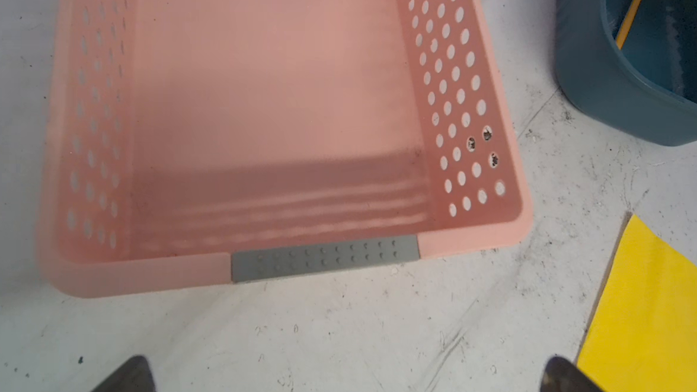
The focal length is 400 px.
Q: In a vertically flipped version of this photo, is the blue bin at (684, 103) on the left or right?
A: right
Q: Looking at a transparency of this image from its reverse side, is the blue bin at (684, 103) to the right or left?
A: left
